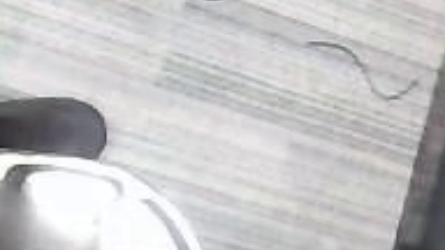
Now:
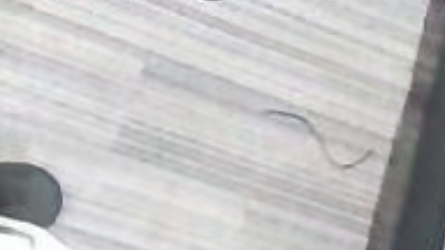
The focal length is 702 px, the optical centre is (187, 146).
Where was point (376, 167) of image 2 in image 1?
[421, 98]
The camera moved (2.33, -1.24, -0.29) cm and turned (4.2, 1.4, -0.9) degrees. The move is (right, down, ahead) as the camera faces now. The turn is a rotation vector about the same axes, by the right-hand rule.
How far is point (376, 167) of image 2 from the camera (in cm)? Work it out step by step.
In image 1: (421, 98)
Lens distortion: small
Corrected for the turn = (421, 98) rotated by (-4.2, -1.4, 0.9) degrees = (402, 153)
Disparity in x = 402 - 376 = 26 px
Pixels from centre = 402 - 187 = 215 px
Depth = (focal length · move right - pixels from centre · move ahead) / disparity = (702 · 2.33 - 215 · (-0.29)) / 26 = (1635.66 - (-62.35)) / 26 = 1698.01 / 26 = 65.3 cm
